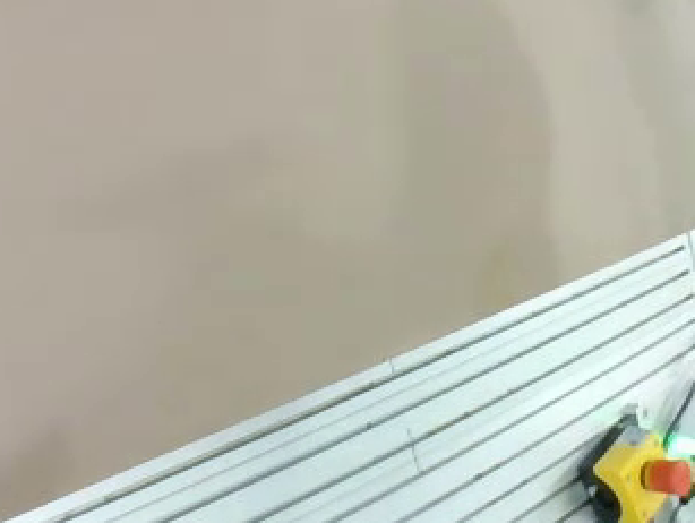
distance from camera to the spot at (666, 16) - 729 millimeters.
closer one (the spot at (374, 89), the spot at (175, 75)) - The spot at (175, 75).
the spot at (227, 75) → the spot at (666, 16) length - 480 millimeters.
